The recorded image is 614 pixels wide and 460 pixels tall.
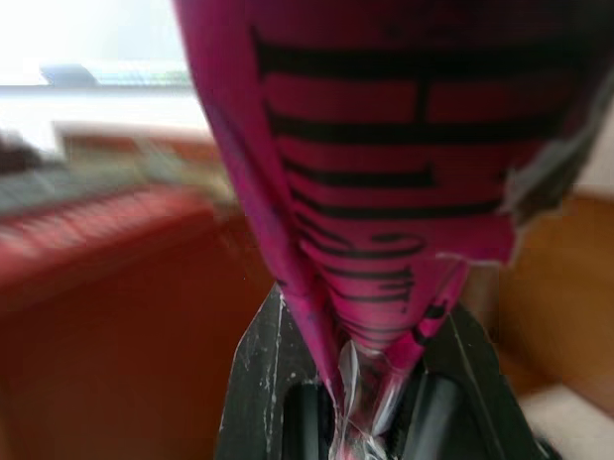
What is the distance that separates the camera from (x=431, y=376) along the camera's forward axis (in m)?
0.060

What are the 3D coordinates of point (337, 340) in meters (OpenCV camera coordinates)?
(0.005, 0.018, 0.062)

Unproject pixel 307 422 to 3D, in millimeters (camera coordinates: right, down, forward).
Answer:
(0, 30, 61)

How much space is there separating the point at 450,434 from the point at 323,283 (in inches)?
1.22

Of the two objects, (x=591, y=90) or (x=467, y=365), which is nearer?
(x=591, y=90)

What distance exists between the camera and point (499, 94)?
3.8 cm

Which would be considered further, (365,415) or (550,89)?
(365,415)

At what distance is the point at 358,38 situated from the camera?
0.038 metres

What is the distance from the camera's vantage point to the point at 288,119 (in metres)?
0.043

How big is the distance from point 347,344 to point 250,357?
0.052ft

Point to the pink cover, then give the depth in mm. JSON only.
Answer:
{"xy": [389, 172], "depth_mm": 44}

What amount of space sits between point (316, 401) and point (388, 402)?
0.042ft

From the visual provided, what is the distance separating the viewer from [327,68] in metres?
0.039

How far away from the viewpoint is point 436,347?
6.3cm

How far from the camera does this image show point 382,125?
4.1 centimetres

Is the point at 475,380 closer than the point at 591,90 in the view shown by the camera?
No

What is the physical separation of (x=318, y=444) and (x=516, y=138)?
54 mm

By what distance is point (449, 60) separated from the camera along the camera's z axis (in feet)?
0.122
